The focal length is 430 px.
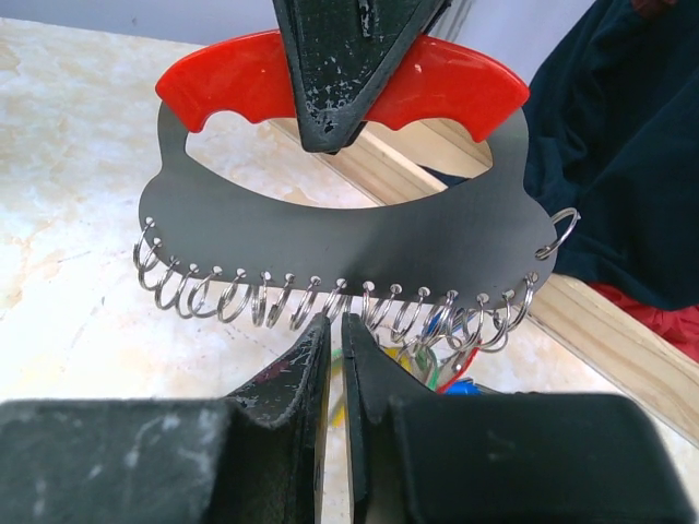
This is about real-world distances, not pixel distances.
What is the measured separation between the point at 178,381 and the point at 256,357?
0.048 m

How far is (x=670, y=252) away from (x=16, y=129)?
52.4 cm

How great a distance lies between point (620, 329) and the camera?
0.339 metres

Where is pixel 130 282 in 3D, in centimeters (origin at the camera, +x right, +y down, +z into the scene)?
(-14.2, 1.1, 27.6)

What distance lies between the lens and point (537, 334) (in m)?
0.374

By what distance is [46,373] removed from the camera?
0.725 ft

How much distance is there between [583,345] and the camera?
36.3 centimetres

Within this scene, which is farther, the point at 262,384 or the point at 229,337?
the point at 229,337

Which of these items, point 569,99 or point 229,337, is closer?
point 229,337

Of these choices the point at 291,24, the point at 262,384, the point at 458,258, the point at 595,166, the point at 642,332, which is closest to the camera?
the point at 262,384

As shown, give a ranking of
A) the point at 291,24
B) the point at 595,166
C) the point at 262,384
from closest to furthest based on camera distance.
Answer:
the point at 262,384 → the point at 291,24 → the point at 595,166

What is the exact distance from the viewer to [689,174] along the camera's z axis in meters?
0.301

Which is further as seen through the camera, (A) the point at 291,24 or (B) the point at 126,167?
(B) the point at 126,167

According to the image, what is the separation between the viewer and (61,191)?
31.2 centimetres

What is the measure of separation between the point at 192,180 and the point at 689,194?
0.337 m

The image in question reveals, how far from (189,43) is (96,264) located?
17.90 inches

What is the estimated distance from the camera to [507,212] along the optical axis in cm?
13.5

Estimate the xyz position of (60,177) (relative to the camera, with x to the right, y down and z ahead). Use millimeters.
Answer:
(-219, -67, 321)

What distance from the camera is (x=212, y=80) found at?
137 millimetres

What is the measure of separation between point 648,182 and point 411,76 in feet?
0.937

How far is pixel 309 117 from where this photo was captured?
0.127 meters

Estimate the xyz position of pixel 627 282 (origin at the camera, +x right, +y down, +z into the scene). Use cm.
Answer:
(23.0, 1.4, 35.0)

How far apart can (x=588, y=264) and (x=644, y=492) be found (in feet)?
1.230
